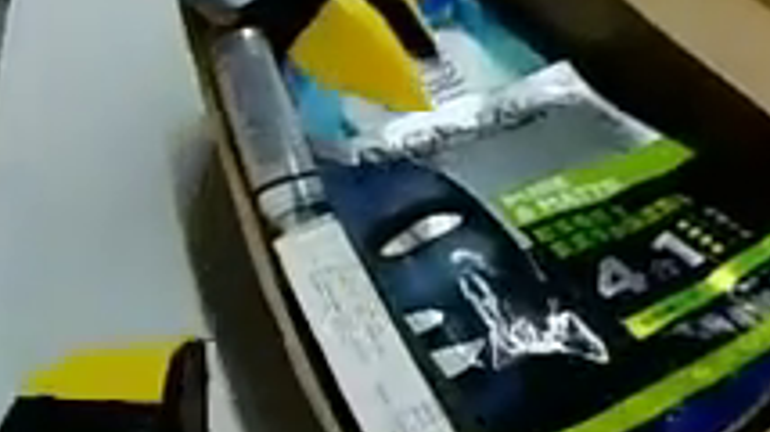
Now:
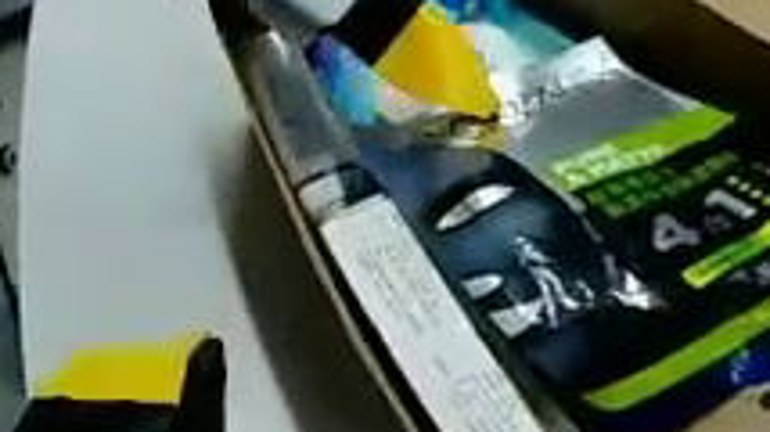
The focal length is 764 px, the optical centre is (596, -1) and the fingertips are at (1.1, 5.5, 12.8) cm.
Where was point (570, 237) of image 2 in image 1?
[516, 274]
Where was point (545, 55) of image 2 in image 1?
[513, 73]
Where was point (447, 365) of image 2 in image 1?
[389, 394]
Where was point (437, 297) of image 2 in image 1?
[381, 324]
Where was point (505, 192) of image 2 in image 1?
[453, 222]
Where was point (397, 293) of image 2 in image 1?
[344, 316]
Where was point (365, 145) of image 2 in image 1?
[320, 158]
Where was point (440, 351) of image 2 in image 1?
[383, 379]
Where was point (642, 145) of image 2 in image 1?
[595, 180]
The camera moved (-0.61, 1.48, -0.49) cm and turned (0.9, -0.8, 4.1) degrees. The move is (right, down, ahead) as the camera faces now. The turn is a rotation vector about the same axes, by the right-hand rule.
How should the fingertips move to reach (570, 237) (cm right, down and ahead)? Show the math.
Same point in image 1: (516, 274)
Lens distortion: too large to triangulate
Depth ≈ 19.9 cm
Right of the camera ≈ -0.7 cm
Down from the camera ≈ 6.4 cm
Offset = (right, down, depth) - fingertips = (-0.7, 6.4, 19.9) - (1.1, 5.5, 12.8) = (-1.8, 0.9, 7.1) cm
Between the fingers? no
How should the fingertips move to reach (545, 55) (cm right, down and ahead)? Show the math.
Same point in image 1: (513, 73)
Lens distortion: small
Corrected for the turn = (513, 73) rotated by (-0.9, 0.8, -4.1) degrees = (530, 90)
Parallax in y = 90 - 55 = 35 px
Pixels from centre = 90 - (-1) = 91 px
Depth = (focal length * move down - pixels from centre * move ahead) / parallax = (764 * 1.48 - 91 * (-0.49)) / 35 = (1130.72 - (-44.59)) / 35 = 1175.31 / 35 = 33.6 cm
Right of the camera = (x - centre x) * depth / focal length = (545 - 596) * 33.6 / 764 = -2.2 cm
Down from the camera = (y - centre y) * depth / focal length = (55 - (-1)) * 33.6 / 764 = 2.5 cm
Offset = (right, down, depth) - fingertips = (-2.2, 2.5, 33.6) - (1.1, 5.5, 12.8) = (-3.3, -3.0, 20.8) cm
Between the fingers? no
